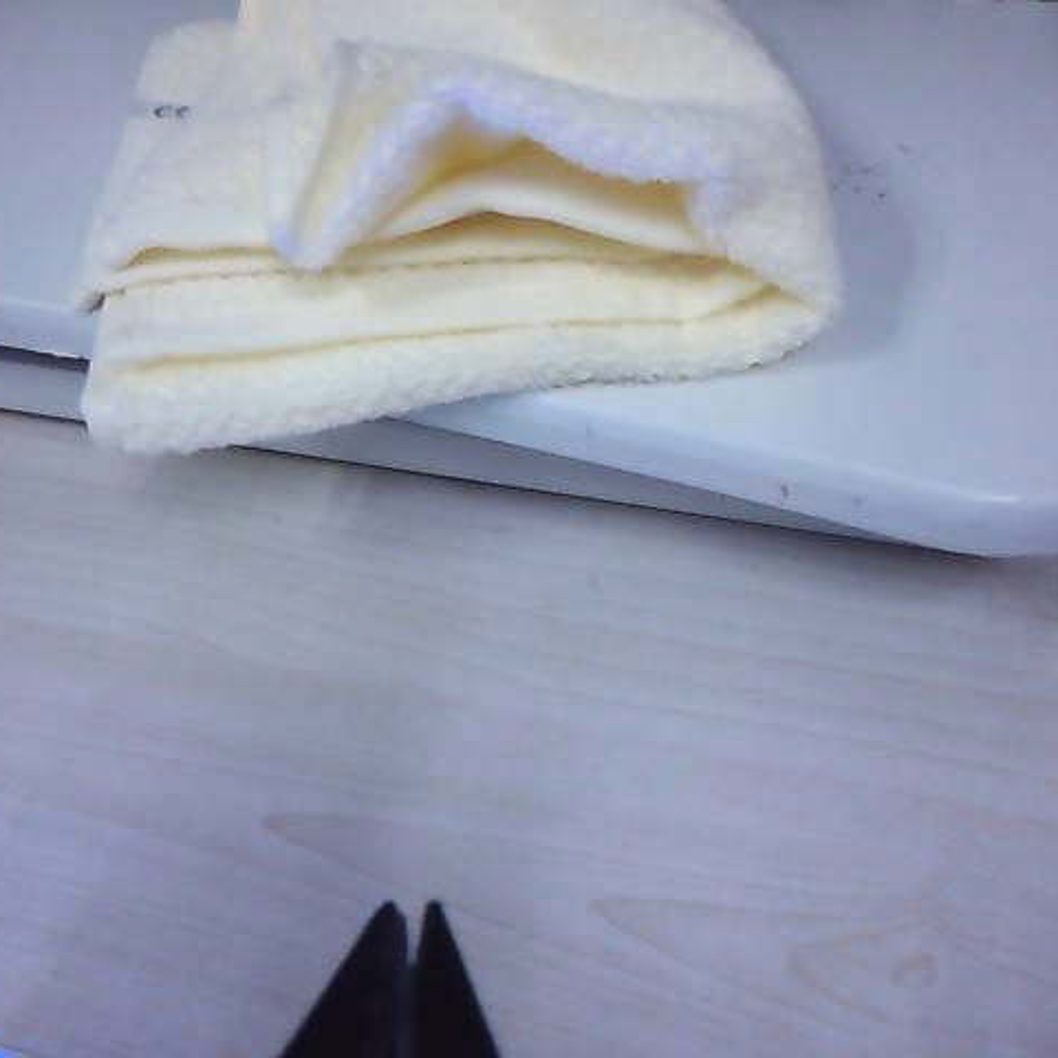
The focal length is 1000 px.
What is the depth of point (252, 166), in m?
0.262
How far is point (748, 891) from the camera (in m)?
0.227
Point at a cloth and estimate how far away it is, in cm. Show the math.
Position in the image: (382, 208)
Edge pixels: (89, 244), (815, 139)
Span in pixels = √((815 − 89)² + (244 − 139)²) = 734 px
True span ≈ 18.1 cm
Depth = focal length × true span ÷ span in pixels = 1000 × 18.1 ÷ 734 = 24.7 cm
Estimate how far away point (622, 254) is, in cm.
24.1
